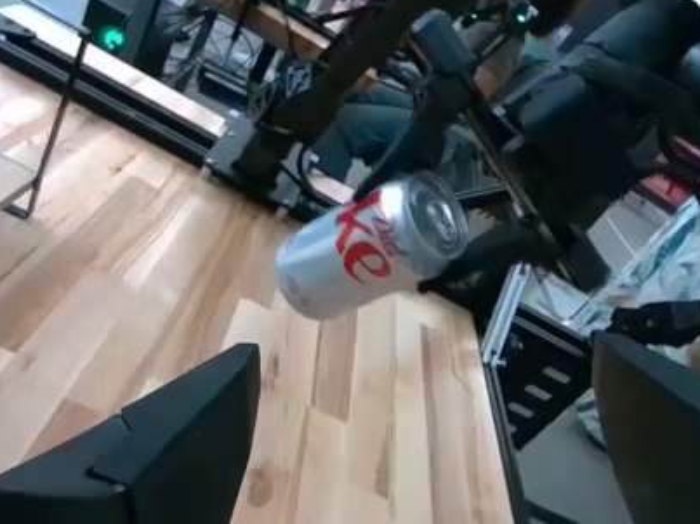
Measured from the camera, the closer of the spot at x=443, y=349 and the spot at x=164, y=290 is the spot at x=164, y=290.
Of the spot at x=393, y=264 and the spot at x=445, y=349, the more remote from the camera is the spot at x=445, y=349.
Measured from the camera, the spot at x=697, y=399 is 2.9 inches away.
